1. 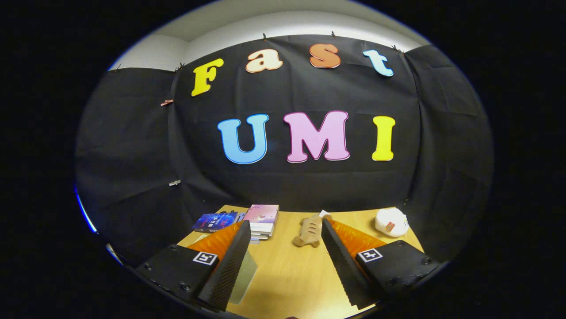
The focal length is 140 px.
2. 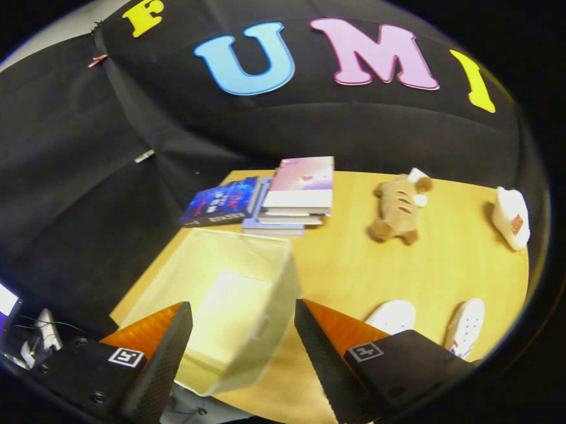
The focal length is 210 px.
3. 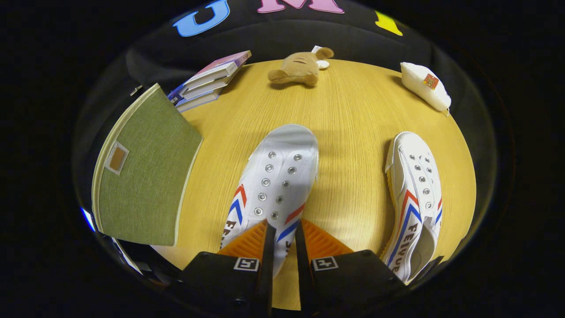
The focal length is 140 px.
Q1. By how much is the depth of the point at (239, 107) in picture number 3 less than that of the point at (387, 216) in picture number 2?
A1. 13.4 cm.

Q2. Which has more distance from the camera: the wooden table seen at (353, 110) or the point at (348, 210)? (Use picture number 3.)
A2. The wooden table seen at (353, 110).

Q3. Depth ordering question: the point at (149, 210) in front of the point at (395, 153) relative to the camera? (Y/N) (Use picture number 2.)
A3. N.

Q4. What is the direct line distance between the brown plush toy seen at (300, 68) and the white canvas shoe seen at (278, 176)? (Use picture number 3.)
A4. 29.9 cm.

